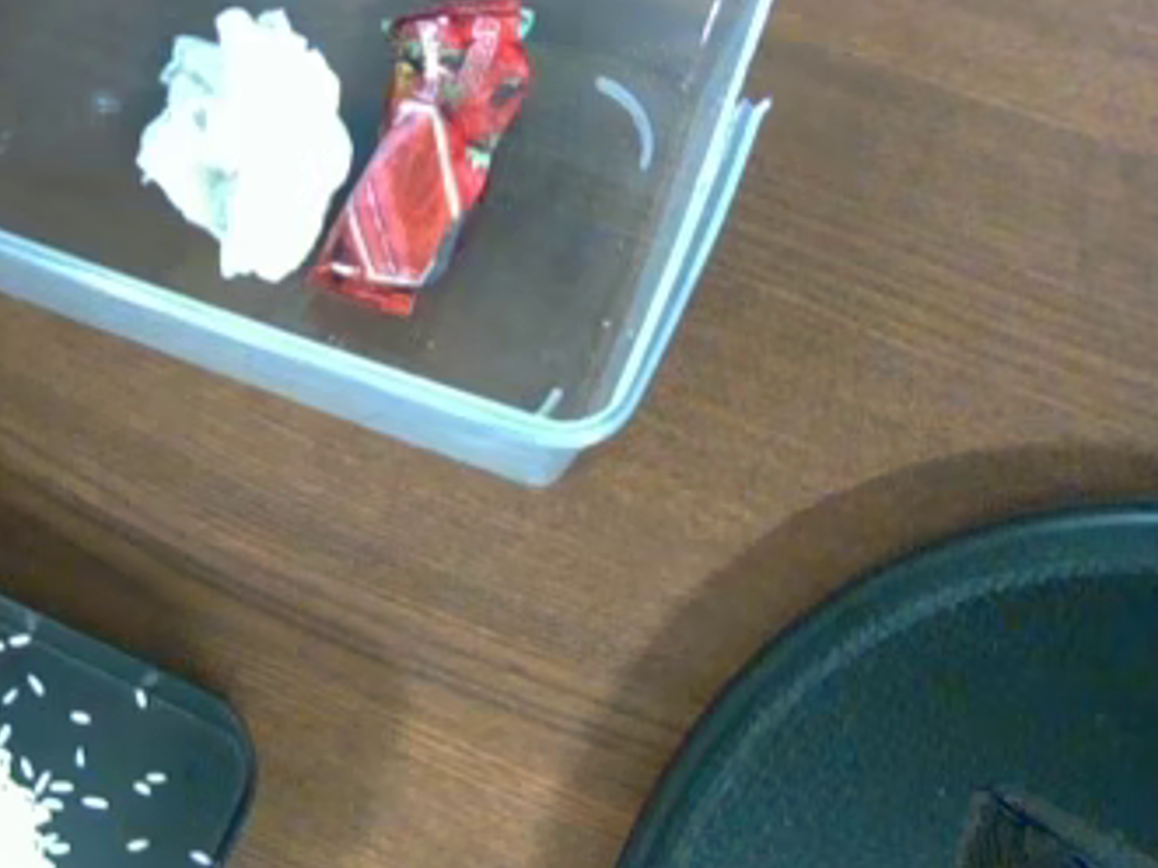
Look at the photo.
> Assuming the lens faces south, is the tissue west or east of the red wrapper? Format: JSON
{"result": "east"}
> If a sideways scanning beam hits the tissue after the red wrapper, is it travelling toward the right or left? Format: JSON
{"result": "left"}
